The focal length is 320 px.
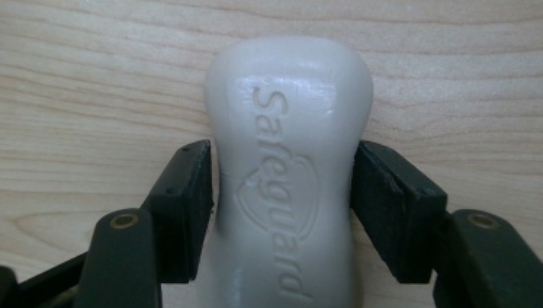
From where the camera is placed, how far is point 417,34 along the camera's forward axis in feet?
0.37

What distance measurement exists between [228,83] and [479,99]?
8.8 cm

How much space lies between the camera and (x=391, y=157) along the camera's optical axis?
0.08 m

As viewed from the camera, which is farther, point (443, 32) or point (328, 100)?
point (443, 32)

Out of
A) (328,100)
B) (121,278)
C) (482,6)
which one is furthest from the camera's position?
(482,6)

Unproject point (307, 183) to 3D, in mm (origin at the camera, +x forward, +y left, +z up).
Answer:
(81, -9, -8)

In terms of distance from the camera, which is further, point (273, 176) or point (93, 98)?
point (93, 98)

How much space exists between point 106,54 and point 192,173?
0.07 meters

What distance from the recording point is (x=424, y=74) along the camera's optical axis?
0.368 feet

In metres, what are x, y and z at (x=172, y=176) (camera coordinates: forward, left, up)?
(0.076, 0.024, -0.005)

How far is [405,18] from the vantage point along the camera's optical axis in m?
0.11

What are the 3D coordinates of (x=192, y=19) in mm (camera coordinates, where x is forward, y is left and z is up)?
(116, 30, 51)

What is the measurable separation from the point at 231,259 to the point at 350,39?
0.277 feet

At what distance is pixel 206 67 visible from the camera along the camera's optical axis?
0.382 ft

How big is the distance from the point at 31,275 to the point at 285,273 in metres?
0.11

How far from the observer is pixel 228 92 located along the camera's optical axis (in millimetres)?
81

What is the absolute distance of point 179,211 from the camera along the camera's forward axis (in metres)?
0.07

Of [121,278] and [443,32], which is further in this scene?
[443,32]

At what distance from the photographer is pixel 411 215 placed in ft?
0.23

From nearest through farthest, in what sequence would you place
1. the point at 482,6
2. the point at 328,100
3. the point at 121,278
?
the point at 121,278 → the point at 328,100 → the point at 482,6

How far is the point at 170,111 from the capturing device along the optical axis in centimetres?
11.7

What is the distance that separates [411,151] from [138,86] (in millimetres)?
103

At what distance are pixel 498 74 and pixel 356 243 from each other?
0.08 metres
